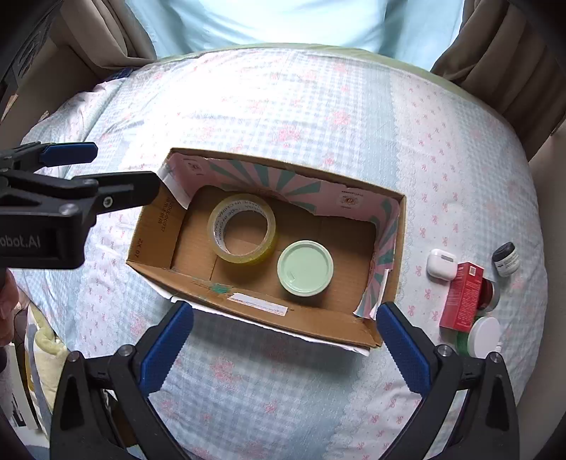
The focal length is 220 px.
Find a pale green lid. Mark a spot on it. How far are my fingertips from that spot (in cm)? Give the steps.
Where the fingertips would meet: pixel (285, 301), depth ~ 12.9 cm
Pale green lid: pixel (305, 265), depth ~ 26.6 cm
Forward = object depth - fingertip depth = 26.6 - 12.9 = 13.7 cm
Right of the fingertips ~ 2.6 cm
Down from the fingertips ~ -0.7 cm
Straight-line distance = sqrt(forward**2 + right**2 + down**2) = sqrt(13.7**2 + 2.6**2 + (-0.7)**2) = 14.0 cm
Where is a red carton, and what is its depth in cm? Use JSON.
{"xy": [460, 305], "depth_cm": 22.8}
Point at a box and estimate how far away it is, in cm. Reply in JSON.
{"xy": [172, 251], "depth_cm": 31.1}
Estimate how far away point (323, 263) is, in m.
0.26
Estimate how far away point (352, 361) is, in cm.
26.5
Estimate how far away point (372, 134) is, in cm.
34.0
